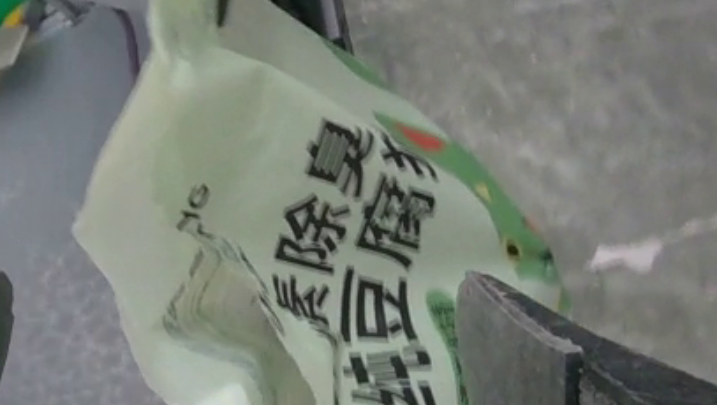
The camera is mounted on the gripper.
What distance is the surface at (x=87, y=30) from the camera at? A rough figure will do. That's 31 inches.
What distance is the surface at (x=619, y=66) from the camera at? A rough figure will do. That's 18 inches.
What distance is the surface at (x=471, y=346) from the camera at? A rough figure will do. That's 6 inches.
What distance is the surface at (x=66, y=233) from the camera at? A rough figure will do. That's 25 inches.
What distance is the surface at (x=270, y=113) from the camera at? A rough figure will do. That's 9 inches.
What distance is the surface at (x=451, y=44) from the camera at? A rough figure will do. That's 21 inches.
